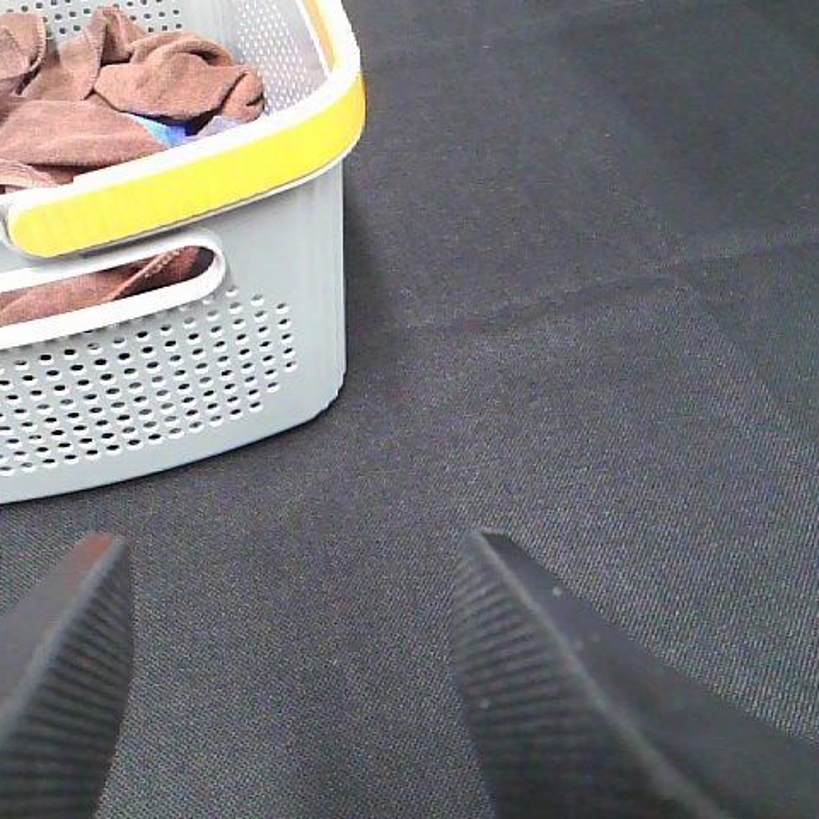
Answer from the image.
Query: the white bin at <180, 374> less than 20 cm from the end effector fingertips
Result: No
